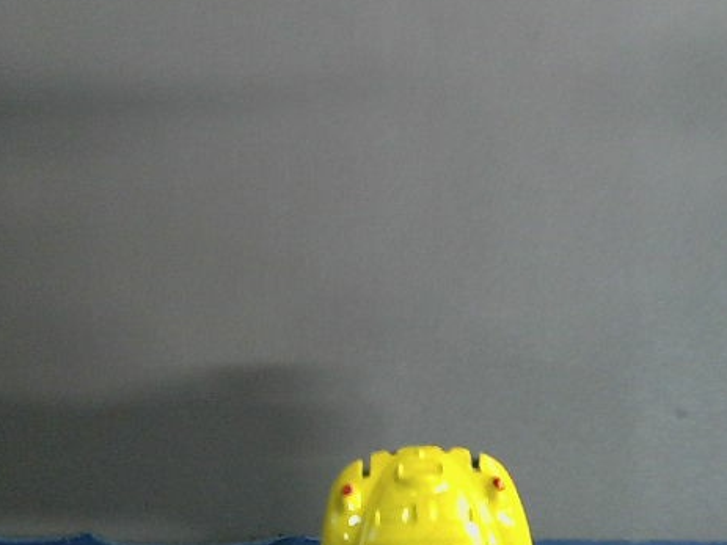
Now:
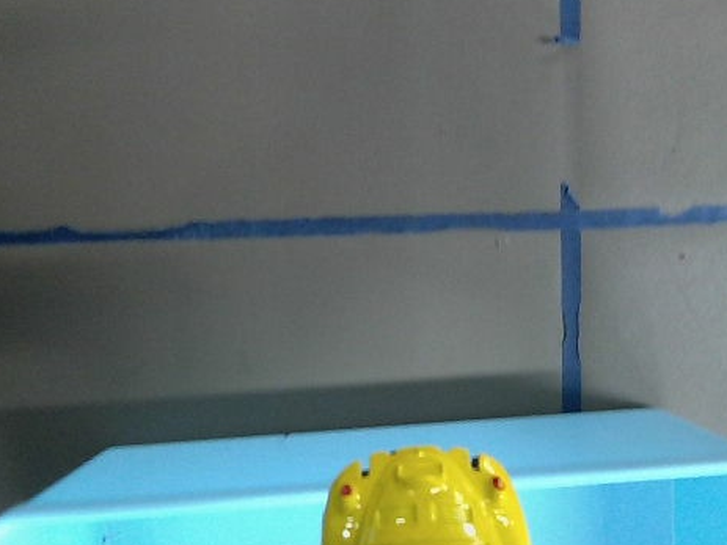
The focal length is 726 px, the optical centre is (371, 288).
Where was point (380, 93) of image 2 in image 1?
[583, 348]
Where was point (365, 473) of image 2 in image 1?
moved
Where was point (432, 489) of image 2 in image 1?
moved
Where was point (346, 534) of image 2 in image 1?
moved
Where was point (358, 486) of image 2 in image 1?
moved
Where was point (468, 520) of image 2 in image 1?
moved
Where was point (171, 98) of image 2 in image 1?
[263, 344]
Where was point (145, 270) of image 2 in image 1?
out of view
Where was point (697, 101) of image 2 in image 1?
out of view
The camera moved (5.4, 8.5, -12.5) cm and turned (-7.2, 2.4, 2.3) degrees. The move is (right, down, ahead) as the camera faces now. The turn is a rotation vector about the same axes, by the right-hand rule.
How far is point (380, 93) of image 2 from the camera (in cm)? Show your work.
In image 1: (583, 348)
Lens distortion: small
With the camera's turn undone = (583, 348) rotated by (7.2, -2.4, -2.3) degrees = (550, 249)
Disparity in x = 550 - 380 = 170 px
Pixels from centre = 550 - 371 = 179 px
Depth = (focal length * move right - pixels from centre * move ahead) / disparity = (726 * 5.4 - 179 * (-12.5)) / 170 = (3920.4 - (-2237.5)) / 170 = 6157.9 / 170 = 36.2 cm
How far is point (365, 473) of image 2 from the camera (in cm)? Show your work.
In image 1: it moved, so can't triangulate
Depth by eye ≈ 17.2 cm
